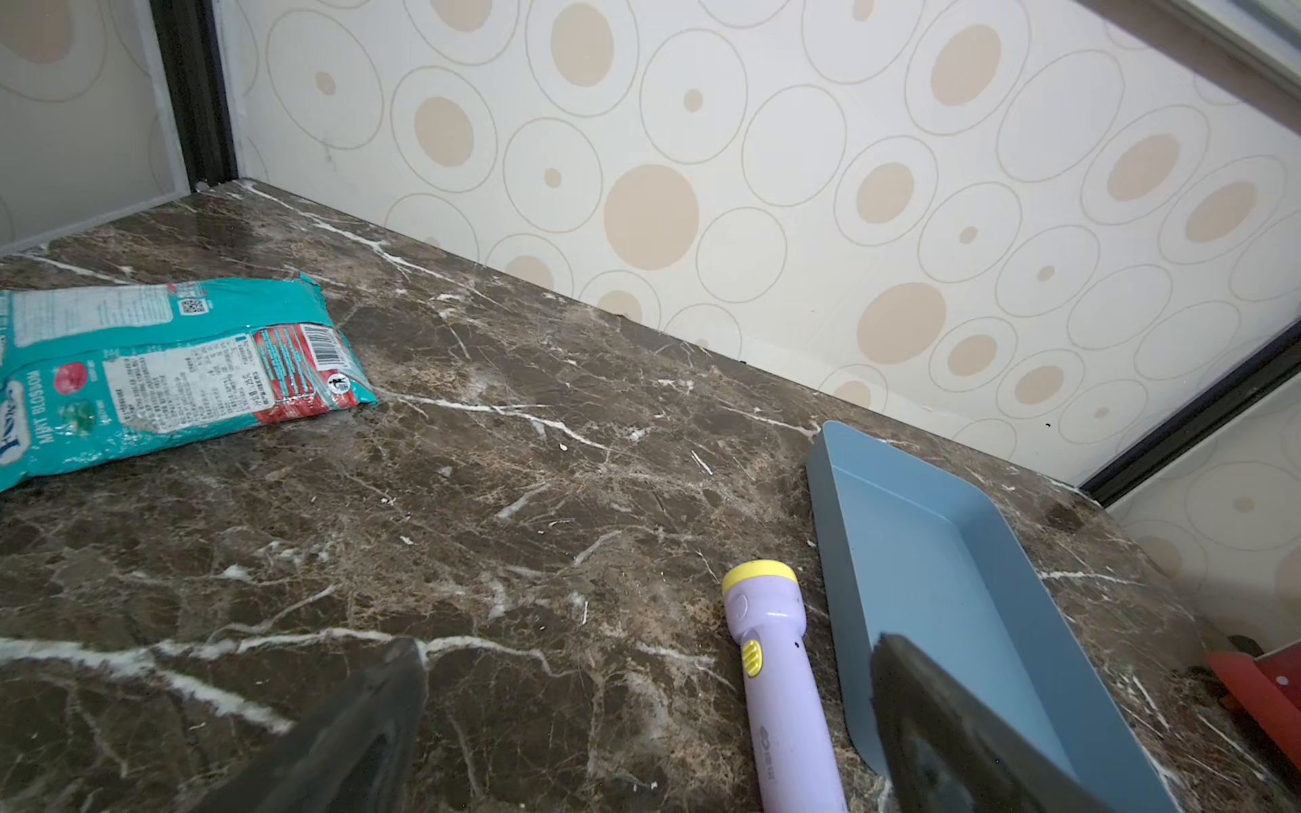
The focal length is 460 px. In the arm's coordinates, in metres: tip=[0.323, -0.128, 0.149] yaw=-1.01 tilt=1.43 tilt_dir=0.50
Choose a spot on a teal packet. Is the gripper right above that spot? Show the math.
Teal packet: at (133, 368)
Where the gripper would land: below the image
Gap right in the image ~ -0.233 m
Gap up in the image ~ 0.151 m
Image right, in the arm's axes = (cos(yaw), sin(yaw)) = (cos(-1.01), sin(-1.01)) = (0.532, -0.847)
Image up, in the arm's axes = (-sin(yaw), cos(yaw)) = (0.847, 0.532)
Move = gap right * image right + gap up * image up = -0.233 * (0.532, -0.847) + 0.151 * (0.847, 0.532) = (0.004, 0.278) m
Goal = tip + move = (0.323, -0.128) + (0.004, 0.278) = (0.327, 0.150) m
Distance to move = sqrt(0.004**2 + 0.278**2) = 0.278 m
Lined up (within 0.02 m)? 0.278 >= 0.02, so no
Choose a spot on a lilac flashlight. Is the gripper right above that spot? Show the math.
Lilac flashlight: at (761, 588)
Where the gripper would land: below the image
Gap right in the image ~ 0.110 m
Gap up in the image ~ 0.104 m
Image right, in the arm's axes = (cos(yaw), sin(yaw)) = (cos(-1.01), sin(-1.01)) = (0.532, -0.847)
Image up, in the arm's axes = (-sin(yaw), cos(yaw)) = (0.847, 0.532)
Move = gap right * image right + gap up * image up = 0.110 * (0.532, -0.847) + 0.104 * (0.847, 0.532) = (0.147, -0.038) m
Goal = tip + move = (0.323, -0.128) + (0.147, -0.038) = (0.470, -0.166) m
Distance to move = sqrt(0.147**2 + (-0.038)**2) = 0.152 m
Lined up (within 0.02 m)? 0.152 >= 0.02, so no
